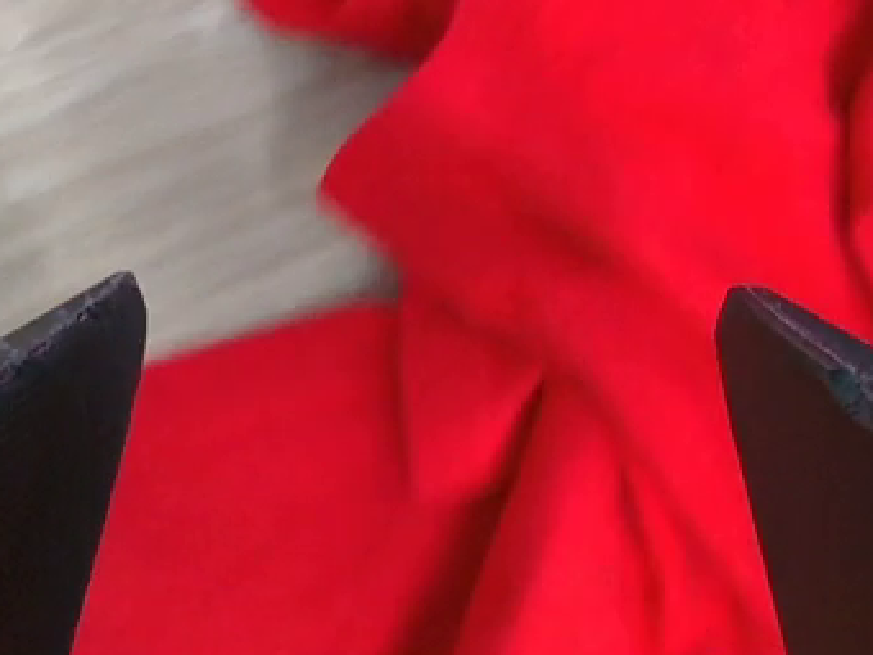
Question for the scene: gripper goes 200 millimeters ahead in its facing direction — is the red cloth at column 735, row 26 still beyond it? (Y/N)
N

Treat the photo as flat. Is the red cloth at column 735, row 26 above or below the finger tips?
above

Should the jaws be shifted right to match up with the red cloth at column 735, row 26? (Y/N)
Y

